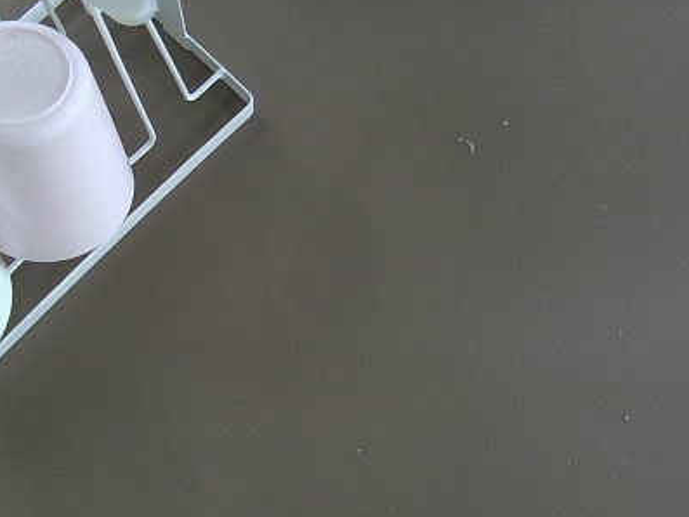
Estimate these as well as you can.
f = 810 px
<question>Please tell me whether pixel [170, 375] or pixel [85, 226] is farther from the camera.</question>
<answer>Pixel [170, 375]</answer>
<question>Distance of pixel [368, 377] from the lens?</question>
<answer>44cm</answer>
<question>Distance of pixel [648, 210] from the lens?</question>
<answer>48cm</answer>
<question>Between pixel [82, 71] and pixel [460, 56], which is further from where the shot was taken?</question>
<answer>Pixel [460, 56]</answer>
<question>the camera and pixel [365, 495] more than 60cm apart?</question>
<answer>Nope</answer>
